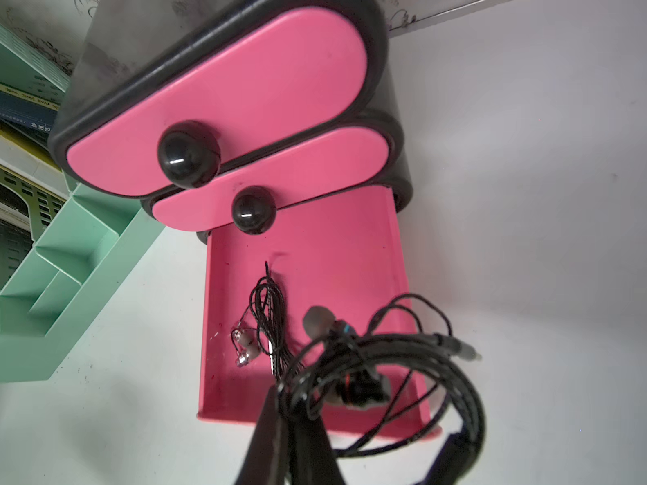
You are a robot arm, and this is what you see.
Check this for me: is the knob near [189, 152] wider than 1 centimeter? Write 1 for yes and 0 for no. 1
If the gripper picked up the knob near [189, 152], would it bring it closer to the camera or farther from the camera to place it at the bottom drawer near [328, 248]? farther
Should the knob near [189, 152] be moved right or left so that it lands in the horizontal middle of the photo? right
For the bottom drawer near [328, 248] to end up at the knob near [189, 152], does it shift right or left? left
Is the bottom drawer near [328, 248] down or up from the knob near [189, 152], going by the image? down
